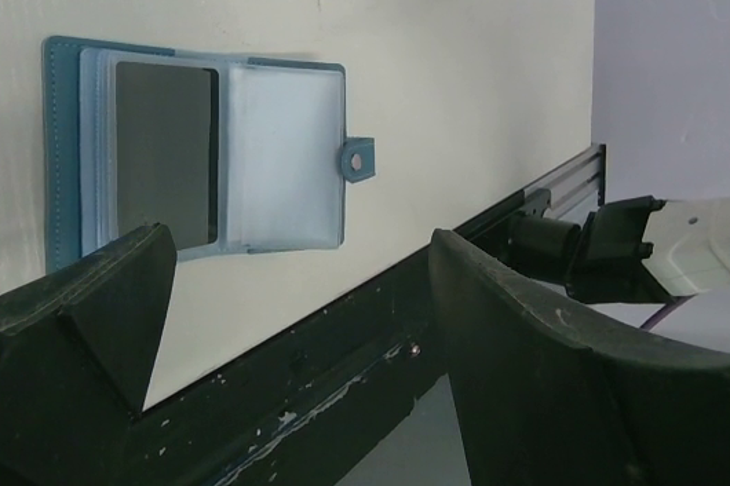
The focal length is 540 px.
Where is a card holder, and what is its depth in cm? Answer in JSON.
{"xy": [225, 149], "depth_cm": 26.5}
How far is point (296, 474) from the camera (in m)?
0.348
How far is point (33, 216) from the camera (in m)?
0.217
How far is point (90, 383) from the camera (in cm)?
9.6
